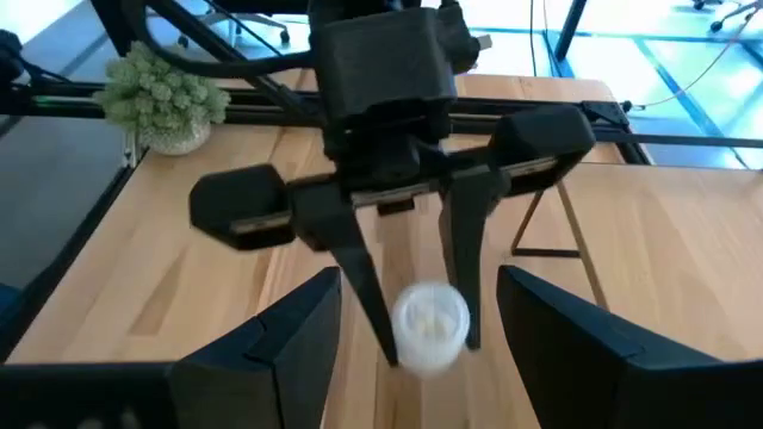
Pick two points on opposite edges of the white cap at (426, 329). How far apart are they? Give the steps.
Real size ≈ 3.1 cm
Edges: (394, 329), (467, 329)
Size in pixels = 467 - 394 = 73 px
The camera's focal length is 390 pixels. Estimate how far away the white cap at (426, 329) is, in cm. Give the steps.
Distance from the camera = focal length × real size / size in pixels = 390 × 3.1 / 73 = 16.6 cm
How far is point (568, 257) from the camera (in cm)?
46.5
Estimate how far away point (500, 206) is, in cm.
51.4
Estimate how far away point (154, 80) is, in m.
0.47
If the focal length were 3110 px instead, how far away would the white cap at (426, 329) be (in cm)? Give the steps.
Distance from the camera = focal length × real size / size in pixels = 3110 × 3.1 / 73 = 132.1 cm
